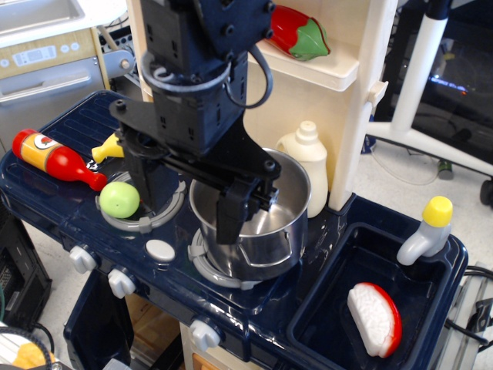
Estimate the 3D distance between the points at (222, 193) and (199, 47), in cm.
7.9
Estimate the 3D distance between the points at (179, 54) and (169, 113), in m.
0.04
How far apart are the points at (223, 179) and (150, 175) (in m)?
0.05
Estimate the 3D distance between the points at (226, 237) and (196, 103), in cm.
8.9
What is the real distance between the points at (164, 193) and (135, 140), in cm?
5.0
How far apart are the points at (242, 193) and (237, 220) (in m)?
0.02
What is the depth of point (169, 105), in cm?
21.7
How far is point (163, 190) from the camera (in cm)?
29.5
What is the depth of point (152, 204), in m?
0.29
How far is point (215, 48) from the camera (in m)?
0.18
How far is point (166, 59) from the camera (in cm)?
19.9
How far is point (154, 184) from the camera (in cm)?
28.1
